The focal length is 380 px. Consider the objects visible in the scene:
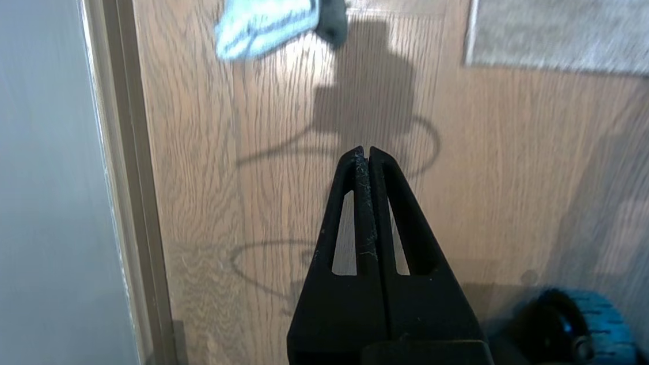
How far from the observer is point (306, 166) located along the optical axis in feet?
1.68

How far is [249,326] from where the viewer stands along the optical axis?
608mm

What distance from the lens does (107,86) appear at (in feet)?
1.37

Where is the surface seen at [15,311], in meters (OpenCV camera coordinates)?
(-0.269, 0.112, 0.333)

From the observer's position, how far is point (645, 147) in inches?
18.93

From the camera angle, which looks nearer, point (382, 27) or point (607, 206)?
point (382, 27)

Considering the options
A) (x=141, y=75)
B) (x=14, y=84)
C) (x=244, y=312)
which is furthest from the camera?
(x=244, y=312)

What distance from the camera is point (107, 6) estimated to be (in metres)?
0.41

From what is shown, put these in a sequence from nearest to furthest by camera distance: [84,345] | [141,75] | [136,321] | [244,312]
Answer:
[84,345] < [141,75] < [136,321] < [244,312]

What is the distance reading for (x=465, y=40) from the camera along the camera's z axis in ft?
1.46

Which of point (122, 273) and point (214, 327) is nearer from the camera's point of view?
point (122, 273)

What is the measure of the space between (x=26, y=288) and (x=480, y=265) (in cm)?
54.4

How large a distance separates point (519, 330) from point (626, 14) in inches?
18.26

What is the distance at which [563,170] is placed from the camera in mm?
498

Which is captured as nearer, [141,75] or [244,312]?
[141,75]

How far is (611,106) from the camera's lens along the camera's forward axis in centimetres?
46.6

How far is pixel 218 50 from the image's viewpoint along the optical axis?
1.230 ft

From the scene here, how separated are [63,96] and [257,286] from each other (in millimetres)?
357

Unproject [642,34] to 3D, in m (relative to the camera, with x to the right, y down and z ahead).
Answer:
(0.370, -0.172, 0.424)

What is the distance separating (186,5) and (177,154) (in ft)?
0.61

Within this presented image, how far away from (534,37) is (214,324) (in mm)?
610

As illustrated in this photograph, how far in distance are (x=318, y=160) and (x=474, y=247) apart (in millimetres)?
262

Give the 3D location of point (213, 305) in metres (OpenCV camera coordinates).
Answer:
(-0.174, 0.195, 0.597)
